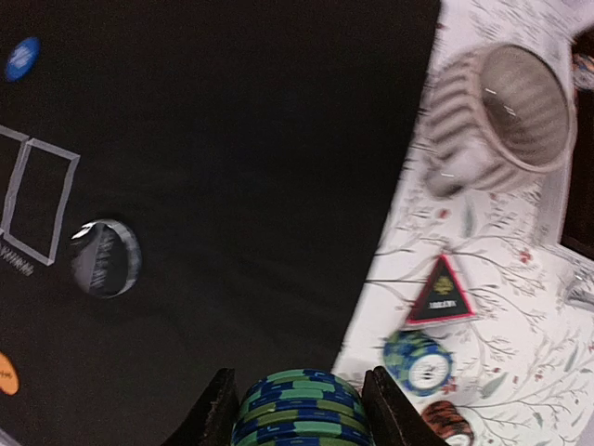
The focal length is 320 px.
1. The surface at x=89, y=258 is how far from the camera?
21.3 cm
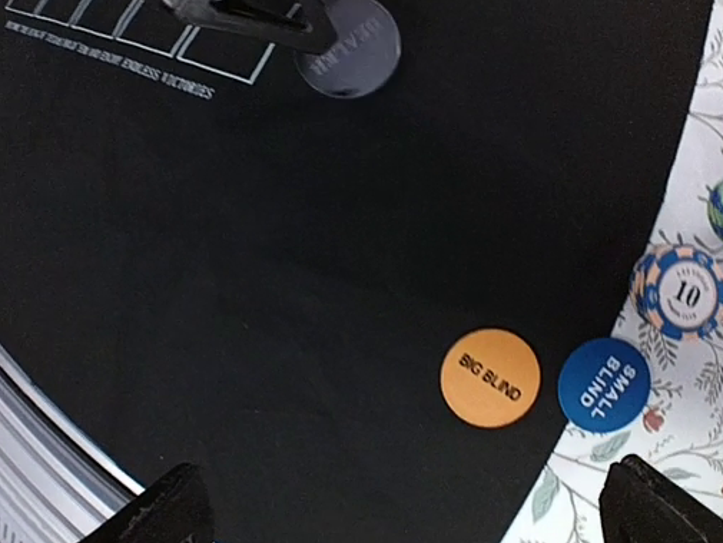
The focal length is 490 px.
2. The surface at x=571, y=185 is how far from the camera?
23.1 cm
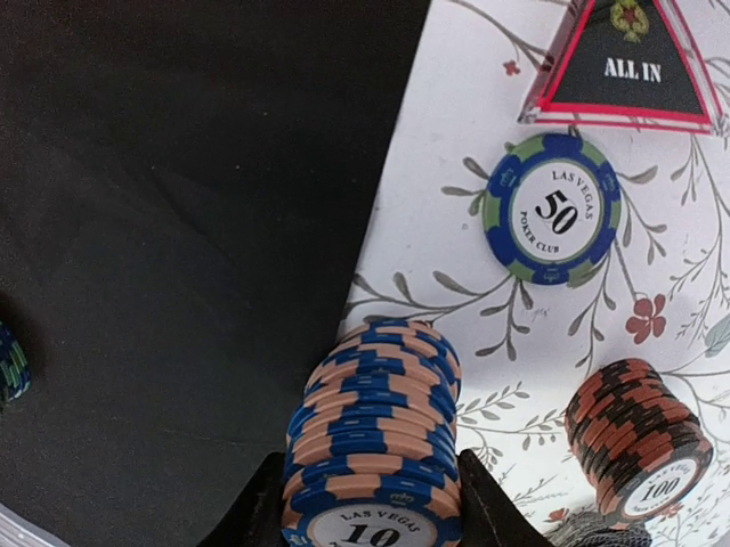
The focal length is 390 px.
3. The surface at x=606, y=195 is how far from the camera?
8.7 cm
